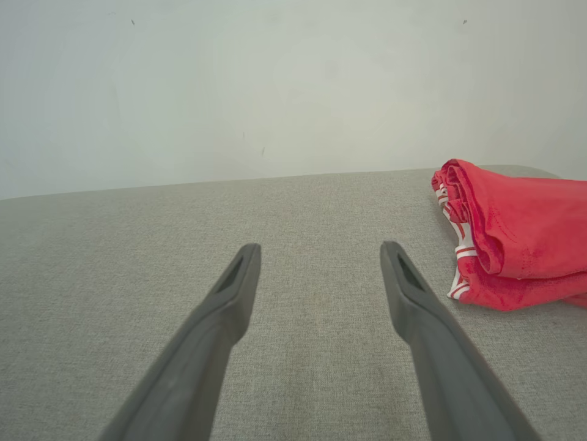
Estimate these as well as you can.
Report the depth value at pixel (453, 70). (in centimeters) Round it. 51 cm.
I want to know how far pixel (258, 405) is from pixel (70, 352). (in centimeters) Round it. 15 cm.
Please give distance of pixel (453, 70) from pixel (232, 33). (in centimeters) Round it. 38 cm.
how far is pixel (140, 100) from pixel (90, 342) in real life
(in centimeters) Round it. 52 cm.
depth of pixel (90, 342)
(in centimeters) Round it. 22 cm.
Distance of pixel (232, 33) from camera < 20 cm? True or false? False.
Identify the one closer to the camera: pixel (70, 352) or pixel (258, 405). Pixel (258, 405).
